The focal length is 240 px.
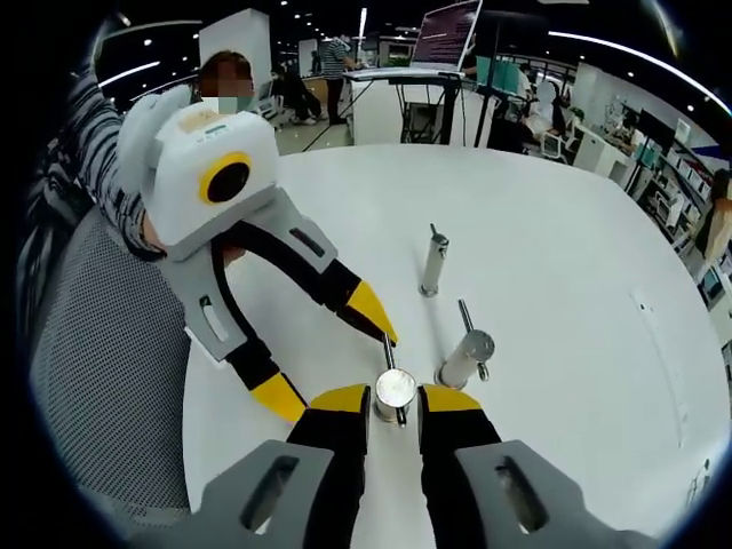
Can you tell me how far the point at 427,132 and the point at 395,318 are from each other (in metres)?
2.457

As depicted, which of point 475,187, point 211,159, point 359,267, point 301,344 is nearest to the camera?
point 211,159

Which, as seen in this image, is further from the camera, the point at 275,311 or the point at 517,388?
the point at 275,311

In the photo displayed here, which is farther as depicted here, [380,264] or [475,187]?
[475,187]

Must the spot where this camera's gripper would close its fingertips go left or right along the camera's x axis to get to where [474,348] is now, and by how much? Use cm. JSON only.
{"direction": "right", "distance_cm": 4.6}

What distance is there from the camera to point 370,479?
12.1 centimetres

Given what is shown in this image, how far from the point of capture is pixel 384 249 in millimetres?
255

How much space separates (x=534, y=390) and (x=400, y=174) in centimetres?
35.0

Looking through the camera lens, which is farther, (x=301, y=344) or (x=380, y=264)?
(x=380, y=264)

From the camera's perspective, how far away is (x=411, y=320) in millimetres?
202

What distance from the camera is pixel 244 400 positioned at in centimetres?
15.1

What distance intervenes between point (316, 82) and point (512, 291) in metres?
4.201

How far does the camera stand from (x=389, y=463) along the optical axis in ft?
0.424

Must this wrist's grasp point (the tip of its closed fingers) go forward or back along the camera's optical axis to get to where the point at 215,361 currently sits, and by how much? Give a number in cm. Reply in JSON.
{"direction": "back", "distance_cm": 2.8}

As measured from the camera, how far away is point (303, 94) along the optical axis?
271.1 cm

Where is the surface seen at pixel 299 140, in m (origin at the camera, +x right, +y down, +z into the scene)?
(-0.989, -1.699, 2.476)

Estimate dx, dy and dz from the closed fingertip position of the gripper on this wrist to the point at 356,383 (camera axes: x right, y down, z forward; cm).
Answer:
(-2.2, 1.5, 4.2)

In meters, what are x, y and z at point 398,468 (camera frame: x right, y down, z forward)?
(0.012, 0.128, 0.127)

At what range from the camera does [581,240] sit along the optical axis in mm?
284

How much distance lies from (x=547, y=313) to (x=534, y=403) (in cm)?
9.6

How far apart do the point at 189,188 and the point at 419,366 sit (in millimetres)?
182

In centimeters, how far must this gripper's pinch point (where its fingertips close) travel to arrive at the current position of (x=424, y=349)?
6.8

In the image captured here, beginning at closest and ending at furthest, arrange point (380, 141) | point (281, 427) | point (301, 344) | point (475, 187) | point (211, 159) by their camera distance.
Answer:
1. point (211, 159)
2. point (281, 427)
3. point (301, 344)
4. point (475, 187)
5. point (380, 141)

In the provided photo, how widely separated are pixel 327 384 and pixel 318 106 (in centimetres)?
401.1

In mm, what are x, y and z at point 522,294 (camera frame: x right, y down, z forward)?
(146, 15, 219)

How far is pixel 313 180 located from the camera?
14.00 inches

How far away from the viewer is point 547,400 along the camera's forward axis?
0.490ft
